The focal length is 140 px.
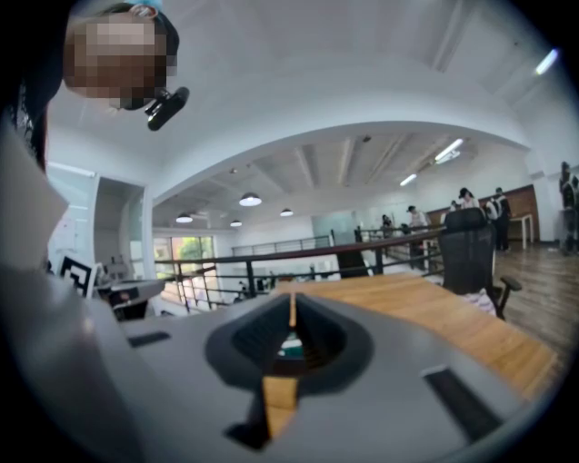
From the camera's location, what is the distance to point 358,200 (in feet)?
18.74

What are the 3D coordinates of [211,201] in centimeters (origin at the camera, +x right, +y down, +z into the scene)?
(-381.3, -146.3, 607.6)

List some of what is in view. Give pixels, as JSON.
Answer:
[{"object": "packet", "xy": [289, 344]}]

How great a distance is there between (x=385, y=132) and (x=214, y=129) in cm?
229.4

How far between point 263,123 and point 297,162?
3.41 m

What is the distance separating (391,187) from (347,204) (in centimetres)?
223.8

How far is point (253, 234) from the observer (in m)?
6.94

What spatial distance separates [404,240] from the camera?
0.98 meters

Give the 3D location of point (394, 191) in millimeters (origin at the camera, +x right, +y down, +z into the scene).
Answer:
(4720, -1810, 5111)

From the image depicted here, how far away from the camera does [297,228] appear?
21.142 ft

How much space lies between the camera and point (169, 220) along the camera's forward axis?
4826 millimetres

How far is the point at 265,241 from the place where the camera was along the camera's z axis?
6800 mm

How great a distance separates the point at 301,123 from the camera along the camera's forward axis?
121.3 centimetres

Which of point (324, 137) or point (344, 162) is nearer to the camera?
point (324, 137)

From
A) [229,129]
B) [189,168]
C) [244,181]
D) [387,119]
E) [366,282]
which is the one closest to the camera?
[366,282]

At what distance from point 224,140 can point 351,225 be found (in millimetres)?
5824

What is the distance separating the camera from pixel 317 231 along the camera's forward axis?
6.39m

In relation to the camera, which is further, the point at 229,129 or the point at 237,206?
the point at 237,206
